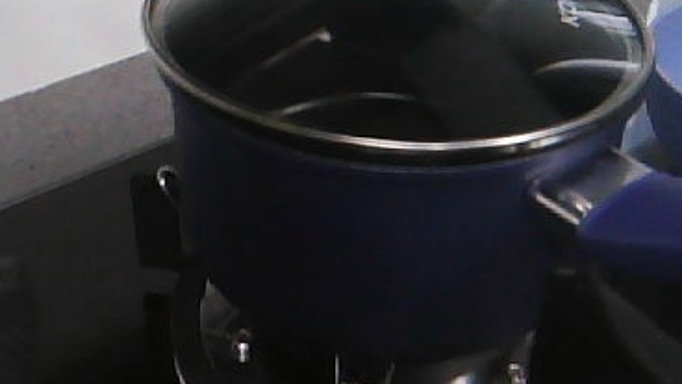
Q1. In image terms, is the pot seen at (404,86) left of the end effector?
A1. No.

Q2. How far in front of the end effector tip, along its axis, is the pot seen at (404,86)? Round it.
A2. The pot seen at (404,86): 0.14 m.

